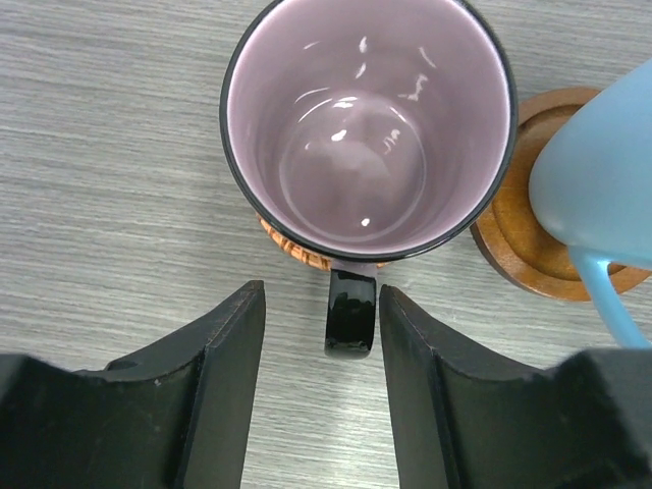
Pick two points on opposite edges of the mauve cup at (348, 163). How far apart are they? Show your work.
Physical span: about 8.3 cm
Opposite edges: (257, 211), (511, 78)
Apparent span = sqrt((511 - 257)^2 + (211 - 78)^2) = 287 px
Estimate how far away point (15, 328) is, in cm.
20.6
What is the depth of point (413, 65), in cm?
14.5
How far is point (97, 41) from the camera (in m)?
0.21
